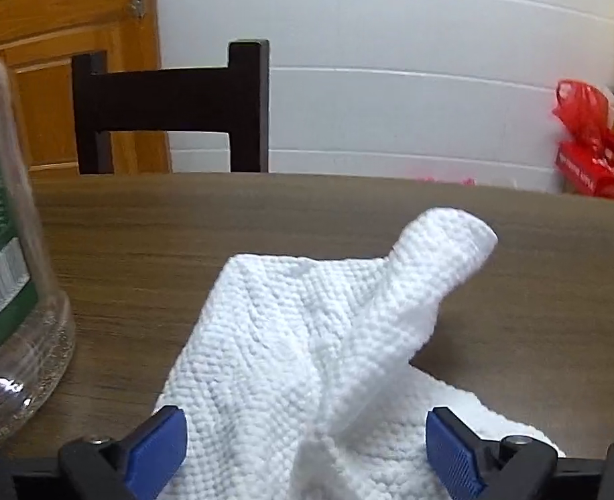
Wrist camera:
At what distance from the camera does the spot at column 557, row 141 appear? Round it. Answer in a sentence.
The spot at column 557, row 141 is at a depth of 1.59 m.
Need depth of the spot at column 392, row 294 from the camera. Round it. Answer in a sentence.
From the lens, the spot at column 392, row 294 is about 0.16 m away.
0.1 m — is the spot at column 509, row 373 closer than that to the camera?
no
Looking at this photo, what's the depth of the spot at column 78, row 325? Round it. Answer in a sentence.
The camera is separated from the spot at column 78, row 325 by 0.22 m.
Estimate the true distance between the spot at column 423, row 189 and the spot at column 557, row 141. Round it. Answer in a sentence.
Taking depth into account, the spot at column 423, row 189 and the spot at column 557, row 141 are 1.52 m apart.
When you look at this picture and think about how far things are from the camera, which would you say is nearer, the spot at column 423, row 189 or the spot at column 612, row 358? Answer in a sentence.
Comparing the spot at column 423, row 189 with the spot at column 612, row 358, the nearer to the camera is the spot at column 612, row 358.
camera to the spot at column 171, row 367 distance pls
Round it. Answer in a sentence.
Relative to the camera, the spot at column 171, row 367 sits at a depth of 0.20 m.
